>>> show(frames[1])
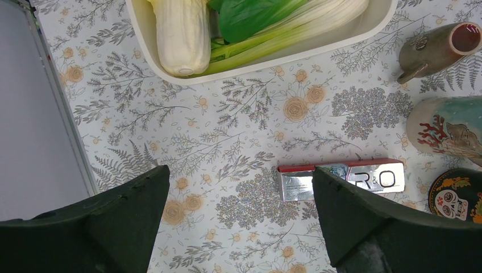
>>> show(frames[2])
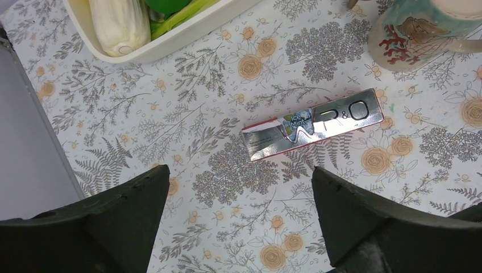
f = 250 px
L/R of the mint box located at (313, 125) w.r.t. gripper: right
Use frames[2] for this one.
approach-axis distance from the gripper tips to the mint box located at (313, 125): 14.7 cm
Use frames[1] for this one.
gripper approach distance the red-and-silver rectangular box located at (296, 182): 10.9 cm
